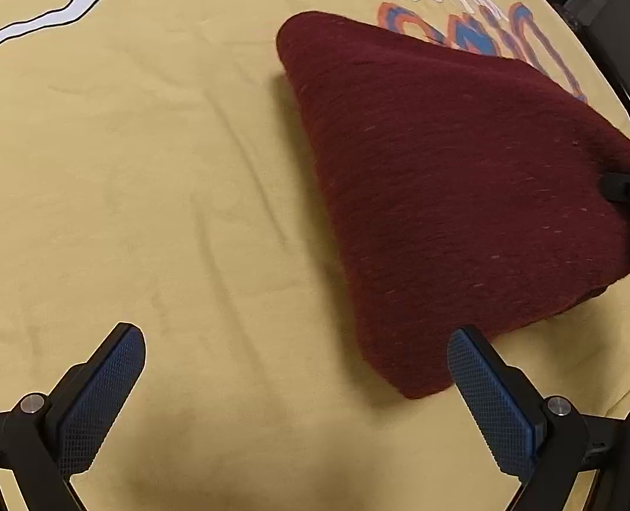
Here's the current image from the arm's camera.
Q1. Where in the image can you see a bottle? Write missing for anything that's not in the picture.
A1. missing

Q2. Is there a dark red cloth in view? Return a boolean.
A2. true

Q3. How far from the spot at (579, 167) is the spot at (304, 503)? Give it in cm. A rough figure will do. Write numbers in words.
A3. twenty-seven centimetres

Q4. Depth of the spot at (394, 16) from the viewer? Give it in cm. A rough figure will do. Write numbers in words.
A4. thirty-two centimetres

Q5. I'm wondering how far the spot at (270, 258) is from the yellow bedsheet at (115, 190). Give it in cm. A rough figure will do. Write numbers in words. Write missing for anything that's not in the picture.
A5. eleven centimetres

